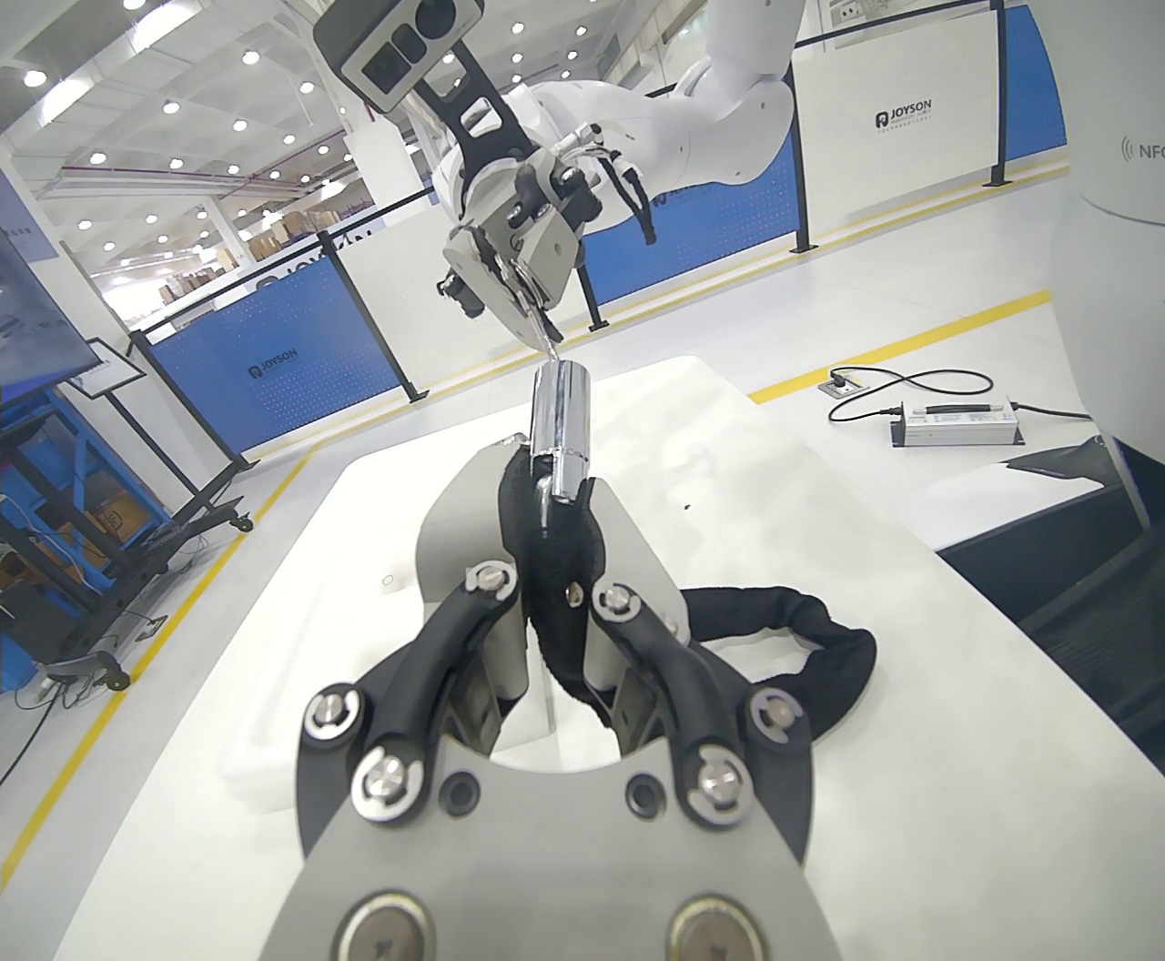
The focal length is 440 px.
The silver cylinder at (560, 421) width? (Unit: centimeters) Return JSON.
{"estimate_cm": 1.7}
